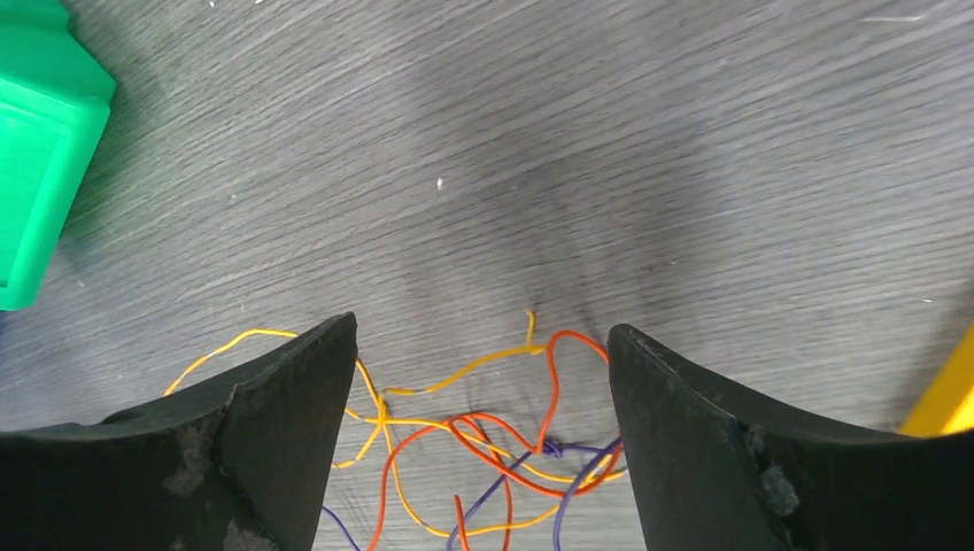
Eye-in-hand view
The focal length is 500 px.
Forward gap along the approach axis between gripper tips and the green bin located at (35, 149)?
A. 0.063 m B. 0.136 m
A. 0.063 m

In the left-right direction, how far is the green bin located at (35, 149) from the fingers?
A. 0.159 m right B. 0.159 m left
B. 0.159 m left

